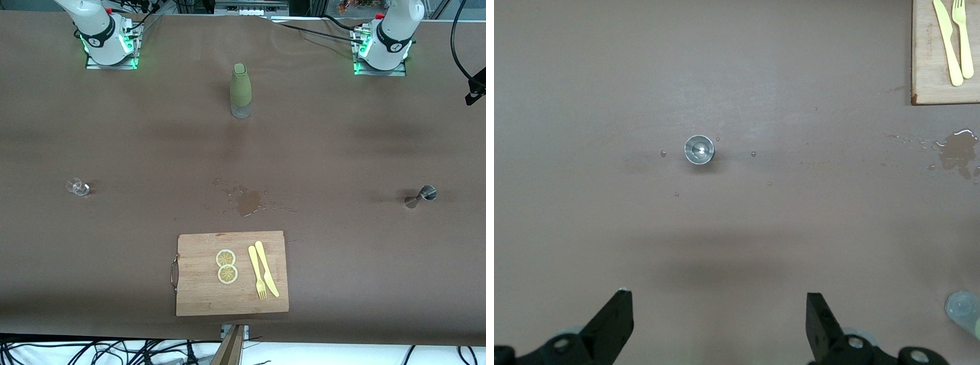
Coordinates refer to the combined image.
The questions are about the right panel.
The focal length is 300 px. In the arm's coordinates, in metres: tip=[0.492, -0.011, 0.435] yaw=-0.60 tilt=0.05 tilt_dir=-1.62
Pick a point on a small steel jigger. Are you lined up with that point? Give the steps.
Small steel jigger: at (700, 150)
Spot straight below the gripper: (729, 188)
Error right in the picture ≈ -0.048 m
Error up in the picture ≈ 0.080 m
Picture right, in the arm's axes = (cos(yaw), sin(yaw)) = (cos(-0.60), sin(-0.60)) = (0.825, -0.565)
Picture up, in the arm's axes = (-sin(yaw), cos(yaw)) = (0.565, 0.825)
Move = error right * picture right + error up * picture up = -0.048 * (0.825, -0.565) + 0.080 * (0.565, 0.825) = (0.006, 0.093) m
Goal = tip + move = (0.492, -0.011) + (0.006, 0.093) = (0.498, 0.082) m
Distance to move = sqrt(0.006^2 + 0.093^2) = 0.093 m
Lined up (within 0.02 m)? 0.093 >= 0.02, so no
